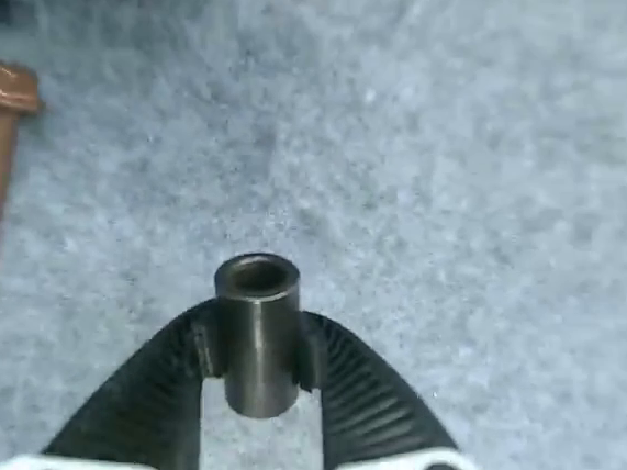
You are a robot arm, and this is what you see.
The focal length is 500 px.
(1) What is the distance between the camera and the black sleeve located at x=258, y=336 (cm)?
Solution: 10.7
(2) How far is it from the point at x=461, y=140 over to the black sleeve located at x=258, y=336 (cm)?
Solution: 8.8
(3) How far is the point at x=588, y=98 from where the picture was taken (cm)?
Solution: 15.3
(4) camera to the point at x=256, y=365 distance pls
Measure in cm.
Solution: 11.1
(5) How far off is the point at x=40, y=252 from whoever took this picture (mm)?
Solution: 147
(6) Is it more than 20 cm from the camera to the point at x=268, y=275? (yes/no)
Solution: No
